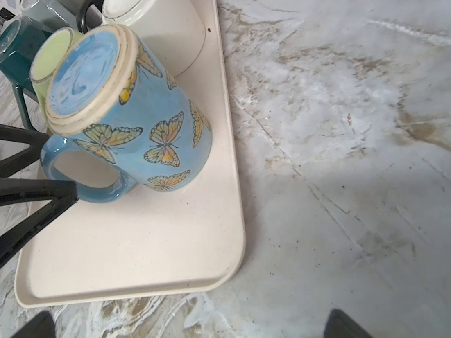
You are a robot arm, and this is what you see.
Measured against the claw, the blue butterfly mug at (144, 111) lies left.
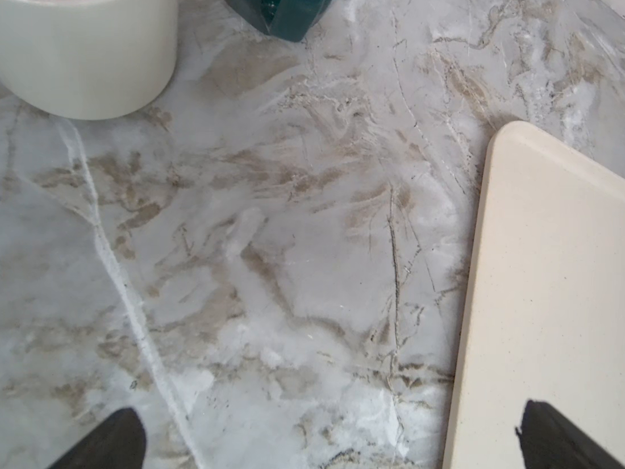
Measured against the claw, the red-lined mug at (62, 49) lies left.
